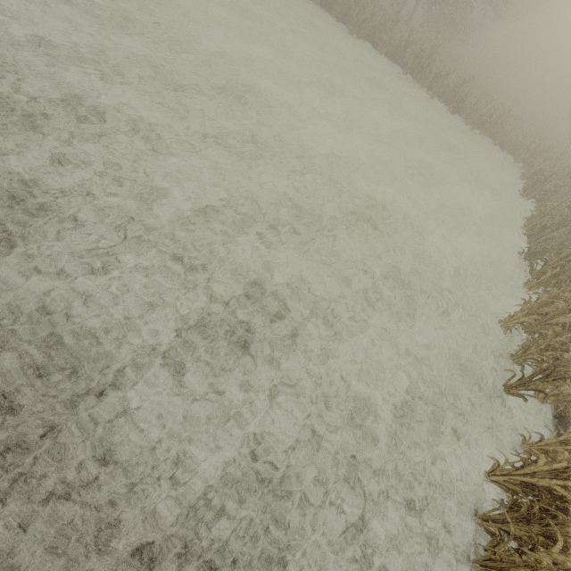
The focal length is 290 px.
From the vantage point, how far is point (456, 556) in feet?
13.7

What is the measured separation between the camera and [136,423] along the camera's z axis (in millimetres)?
3387

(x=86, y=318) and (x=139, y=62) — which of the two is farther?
(x=139, y=62)

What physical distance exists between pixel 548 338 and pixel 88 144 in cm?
1041

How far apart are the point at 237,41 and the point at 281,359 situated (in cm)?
1248

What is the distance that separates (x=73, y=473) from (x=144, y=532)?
952 mm

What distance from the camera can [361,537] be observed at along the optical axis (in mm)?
3773

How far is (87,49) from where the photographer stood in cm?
664

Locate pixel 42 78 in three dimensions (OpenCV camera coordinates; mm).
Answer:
(-4737, -4042, 5562)

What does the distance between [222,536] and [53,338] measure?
3028 millimetres

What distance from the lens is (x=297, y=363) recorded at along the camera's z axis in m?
4.74

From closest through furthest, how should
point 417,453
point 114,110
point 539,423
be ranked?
1. point 417,453
2. point 114,110
3. point 539,423

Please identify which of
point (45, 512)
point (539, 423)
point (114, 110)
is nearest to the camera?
point (45, 512)

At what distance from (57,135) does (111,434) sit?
5.12m

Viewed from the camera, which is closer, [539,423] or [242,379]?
[242,379]

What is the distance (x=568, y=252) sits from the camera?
10.3 metres

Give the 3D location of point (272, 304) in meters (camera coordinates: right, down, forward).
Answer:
(-0.23, 0.35, 5.15)

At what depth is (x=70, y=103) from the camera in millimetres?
5535

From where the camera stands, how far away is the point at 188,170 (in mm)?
6008

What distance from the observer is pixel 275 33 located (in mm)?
13516

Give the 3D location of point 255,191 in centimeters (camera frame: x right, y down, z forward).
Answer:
(-69, -219, 663)

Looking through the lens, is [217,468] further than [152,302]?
No

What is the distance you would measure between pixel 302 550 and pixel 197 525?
1.32 m
